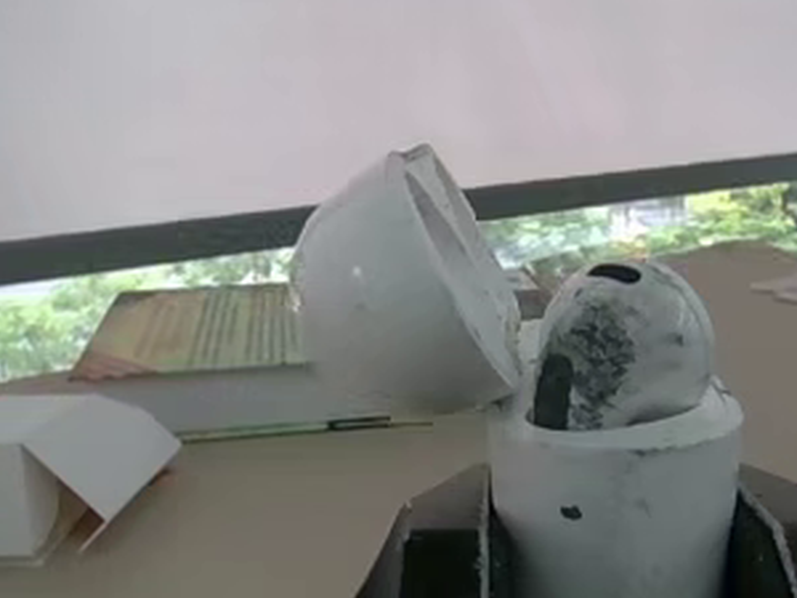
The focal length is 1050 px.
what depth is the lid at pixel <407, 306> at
7 centimetres

